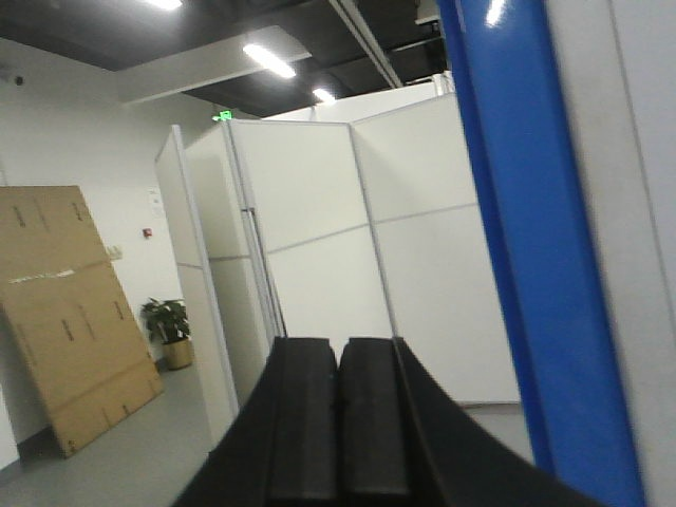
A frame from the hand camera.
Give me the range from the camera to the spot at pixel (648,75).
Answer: 31.8 cm
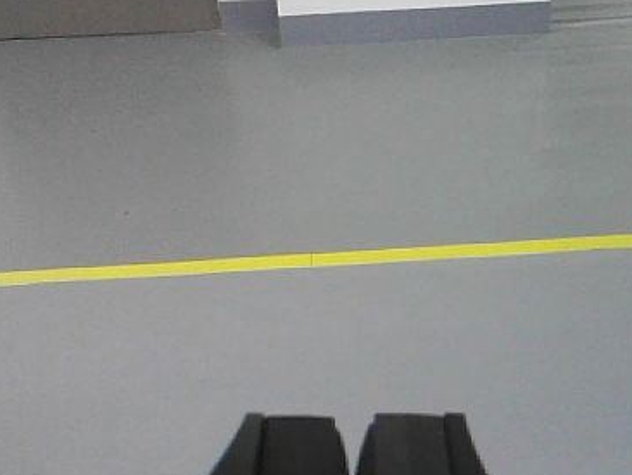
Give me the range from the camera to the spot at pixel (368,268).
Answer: 175.9 cm
